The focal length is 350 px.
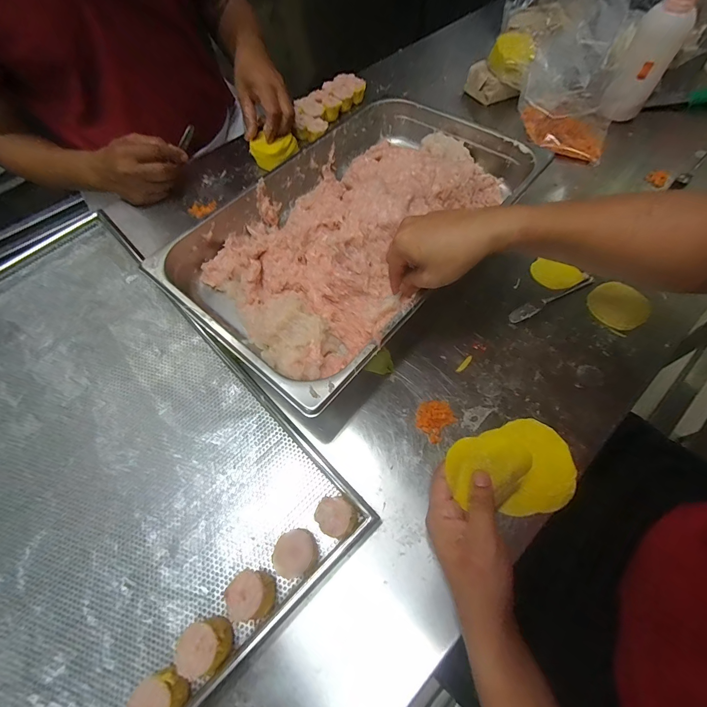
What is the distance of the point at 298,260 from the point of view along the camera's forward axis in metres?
0.470

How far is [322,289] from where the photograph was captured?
444 millimetres

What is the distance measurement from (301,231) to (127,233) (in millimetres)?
343

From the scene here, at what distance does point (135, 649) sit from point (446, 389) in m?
0.403

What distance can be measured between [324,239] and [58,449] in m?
0.412

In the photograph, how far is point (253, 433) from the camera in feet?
1.330

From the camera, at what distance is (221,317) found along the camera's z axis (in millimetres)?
481

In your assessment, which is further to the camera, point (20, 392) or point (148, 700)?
point (20, 392)

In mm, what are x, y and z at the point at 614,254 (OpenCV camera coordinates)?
(247, -94, 329)

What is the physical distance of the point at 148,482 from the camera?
38.7 centimetres

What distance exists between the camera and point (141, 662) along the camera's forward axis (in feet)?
1.033

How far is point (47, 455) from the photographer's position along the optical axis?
40.8cm

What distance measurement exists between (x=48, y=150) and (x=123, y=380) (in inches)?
17.90

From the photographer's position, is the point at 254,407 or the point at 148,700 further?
the point at 254,407

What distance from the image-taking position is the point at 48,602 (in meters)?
0.341

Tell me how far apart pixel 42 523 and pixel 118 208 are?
19.61 inches

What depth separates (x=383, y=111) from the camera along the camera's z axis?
24.74 inches

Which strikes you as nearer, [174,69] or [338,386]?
[338,386]

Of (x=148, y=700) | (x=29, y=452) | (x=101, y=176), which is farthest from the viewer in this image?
(x=101, y=176)

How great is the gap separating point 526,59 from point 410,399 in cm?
68.2

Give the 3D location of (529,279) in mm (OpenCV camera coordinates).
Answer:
(250, -105, 492)

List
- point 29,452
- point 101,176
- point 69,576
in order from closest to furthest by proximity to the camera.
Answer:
point 69,576
point 29,452
point 101,176

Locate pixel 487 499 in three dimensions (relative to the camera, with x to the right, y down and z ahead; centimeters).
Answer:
(11.5, 12.6, 29.9)
